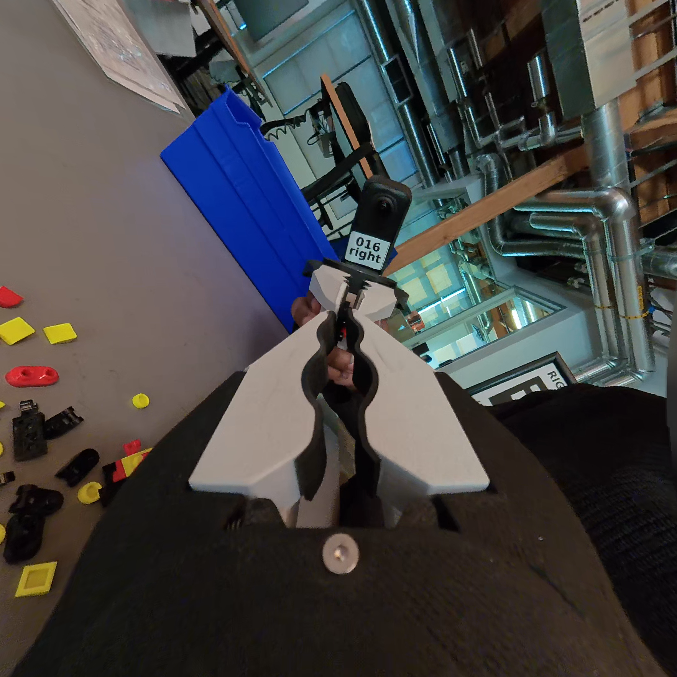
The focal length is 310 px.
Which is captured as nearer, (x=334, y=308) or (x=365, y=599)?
(x=365, y=599)

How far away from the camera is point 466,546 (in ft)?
0.17

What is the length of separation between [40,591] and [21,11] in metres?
0.39

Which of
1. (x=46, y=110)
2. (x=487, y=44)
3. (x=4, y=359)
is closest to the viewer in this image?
(x=4, y=359)

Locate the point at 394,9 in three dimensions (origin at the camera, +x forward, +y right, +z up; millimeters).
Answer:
(4191, 752, 4413)

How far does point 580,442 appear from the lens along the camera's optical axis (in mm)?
290

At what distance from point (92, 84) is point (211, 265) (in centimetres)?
18.3

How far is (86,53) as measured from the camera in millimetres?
306

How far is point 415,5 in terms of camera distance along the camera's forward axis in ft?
13.14

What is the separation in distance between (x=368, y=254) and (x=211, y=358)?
0.571ft

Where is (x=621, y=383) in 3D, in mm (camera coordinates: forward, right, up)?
(2619, 2458, -395)

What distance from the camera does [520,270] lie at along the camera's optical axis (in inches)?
163.43

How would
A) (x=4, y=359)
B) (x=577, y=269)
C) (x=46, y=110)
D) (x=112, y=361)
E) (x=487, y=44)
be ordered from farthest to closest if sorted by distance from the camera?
(x=487, y=44)
(x=577, y=269)
(x=46, y=110)
(x=112, y=361)
(x=4, y=359)

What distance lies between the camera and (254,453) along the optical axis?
70 millimetres

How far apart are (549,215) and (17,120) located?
343.3 centimetres

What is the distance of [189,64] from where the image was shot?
3281 mm

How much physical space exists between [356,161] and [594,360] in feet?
9.90

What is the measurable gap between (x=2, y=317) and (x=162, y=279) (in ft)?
0.39

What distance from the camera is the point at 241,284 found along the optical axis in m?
0.38

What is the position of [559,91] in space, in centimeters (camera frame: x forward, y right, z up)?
(218.7, 157.3, 175.2)

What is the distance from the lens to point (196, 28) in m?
3.89

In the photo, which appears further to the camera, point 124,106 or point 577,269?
point 577,269

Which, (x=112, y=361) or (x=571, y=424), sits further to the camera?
(x=571, y=424)
